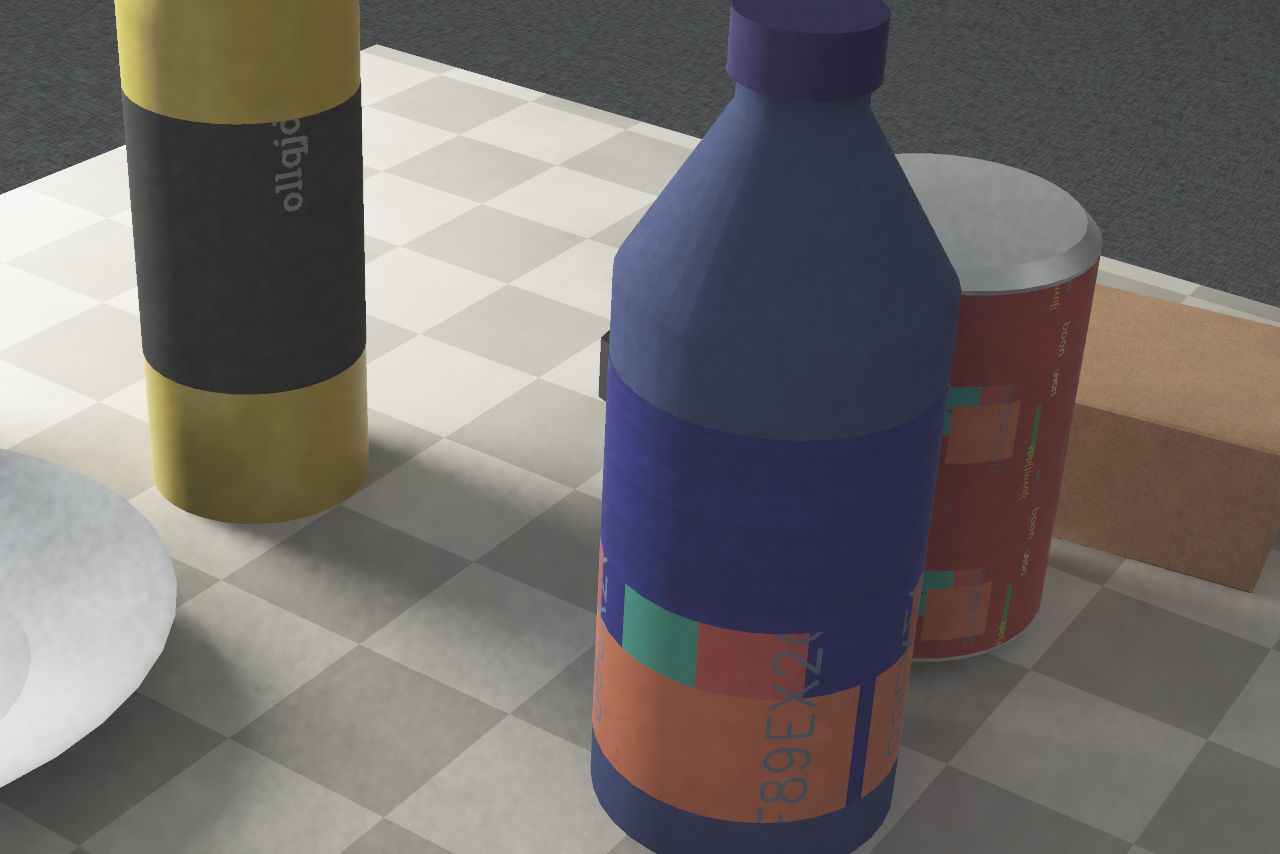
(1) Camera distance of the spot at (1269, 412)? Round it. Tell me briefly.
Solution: Estimated at 56 centimetres.
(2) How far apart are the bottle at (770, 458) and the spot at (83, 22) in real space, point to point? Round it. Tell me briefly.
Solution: Close to 279 centimetres.
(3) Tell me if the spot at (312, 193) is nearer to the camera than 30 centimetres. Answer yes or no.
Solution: No.
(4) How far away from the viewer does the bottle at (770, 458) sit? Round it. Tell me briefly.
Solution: Around 40 centimetres.
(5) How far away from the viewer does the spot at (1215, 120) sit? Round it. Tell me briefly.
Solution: Estimated at 287 centimetres.
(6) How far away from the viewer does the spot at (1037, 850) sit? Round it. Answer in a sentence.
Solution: I'd estimate 47 centimetres.
